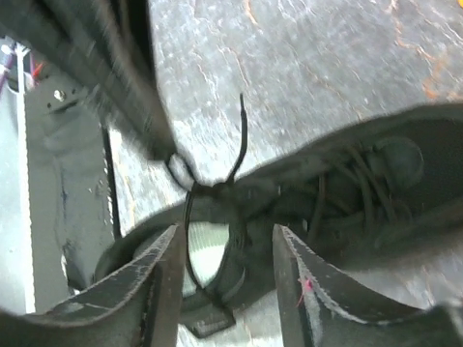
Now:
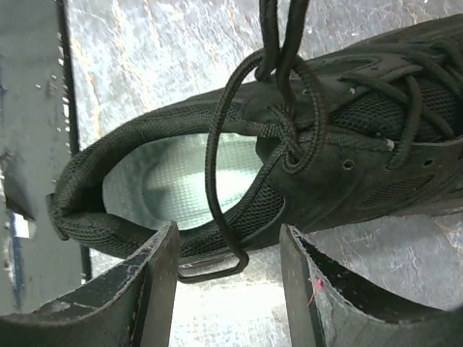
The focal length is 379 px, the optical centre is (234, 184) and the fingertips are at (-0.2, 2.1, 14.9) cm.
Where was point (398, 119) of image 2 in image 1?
[310, 207]
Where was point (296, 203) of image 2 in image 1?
[252, 270]
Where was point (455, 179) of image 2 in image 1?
[369, 241]
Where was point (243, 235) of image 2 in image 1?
[222, 295]
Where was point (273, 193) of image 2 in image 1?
[235, 264]
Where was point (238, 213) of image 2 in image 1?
[216, 279]
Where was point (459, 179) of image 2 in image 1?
[372, 241]
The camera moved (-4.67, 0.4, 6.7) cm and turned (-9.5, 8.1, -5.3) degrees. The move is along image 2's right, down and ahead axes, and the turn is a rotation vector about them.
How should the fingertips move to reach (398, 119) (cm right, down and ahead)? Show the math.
In image 1: (310, 207)
Lens distortion: small
Without the rotation = (310, 207) rotated by (9.5, -8.1, 5.3) degrees = (256, 148)
Disparity in x = 256 − 398 = -142 px
Pixels from centre = 256 − 234 = 22 px
Depth = (focal length × move right − pixels from centre × move ahead) ÷ disparity = (379 × (-4.67) − 22 × 6.7) ÷ (-142) = (-1769.93 − 147.4) ÷ (-142) = -1917.33 ÷ (-142) = 13.5 cm
Right of the camera = (x − centre x) × depth ÷ focal length = (398 − 234) × 13.5 ÷ 379 = 5.8 cm
Down from the camera = (y − centre y) × depth ÷ focal length = (119 − 184) × 13.5 ÷ 379 = -2.3 cm
From the fingertips = (right, down, depth) − fingertips = (5.8, -2.3, 13.5) − (-0.2, 2.1, 14.9) = (6.0, -4.4, -1.4) cm
If I closed now, would that point be between the fingertips? no
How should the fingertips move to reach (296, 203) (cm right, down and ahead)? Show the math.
In image 1: (252, 270)
Lens distortion: small
Without the rotation = (252, 270) rotated by (9.5, -8.1, 5.3) degrees = (193, 205)
Disparity in x = 193 − 296 = -103 px
Pixels from centre = 193 − 234 = -41 px
Depth = (focal length × move right − pixels from centre × move ahead) ÷ disparity = (379 × (-4.67) − (-41) × 6.7) ÷ (-103) = (-1769.93 − (-274.7)) ÷ (-103) = -1495.23 ÷ (-103) = 14.5 cm
Right of the camera = (x − centre x) × depth ÷ focal length = (296 − 234) × 14.5 ÷ 379 = 2.4 cm
Down from the camera = (y − centre y) × depth ÷ focal length = (203 − 184) × 14.5 ÷ 379 = 0.7 cm
From the fingertips = (right, down, depth) − fingertips = (2.4, 0.7, 14.5) − (-0.2, 2.1, 14.9) = (2.6, -1.4, -0.4) cm
If I closed now, would that point be between the fingertips? maybe
